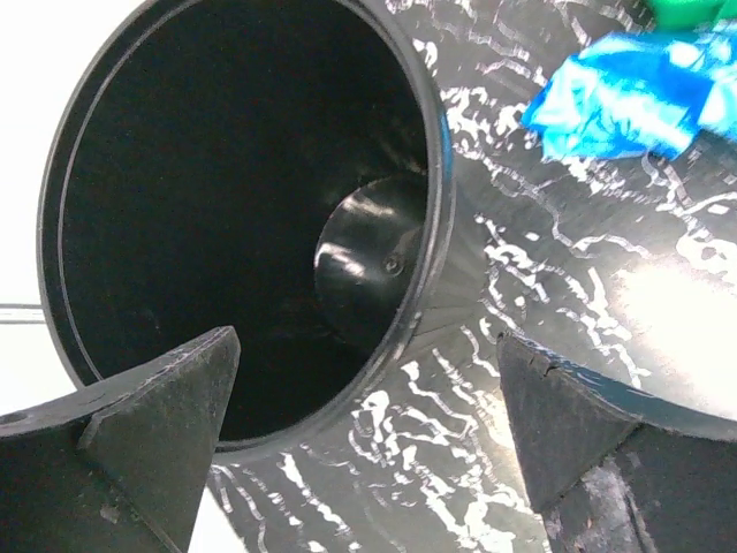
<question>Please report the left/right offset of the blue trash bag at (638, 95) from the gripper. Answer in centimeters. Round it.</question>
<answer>I'd say 21 centimeters to the right.</answer>
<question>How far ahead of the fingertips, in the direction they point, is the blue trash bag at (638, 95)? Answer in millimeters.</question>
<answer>About 261 millimeters along the axis.</answer>
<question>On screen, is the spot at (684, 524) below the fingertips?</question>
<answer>Yes.</answer>
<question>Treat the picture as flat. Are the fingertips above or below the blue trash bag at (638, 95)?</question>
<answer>The fingertips appear below the blue trash bag at (638, 95) in the picture.</answer>
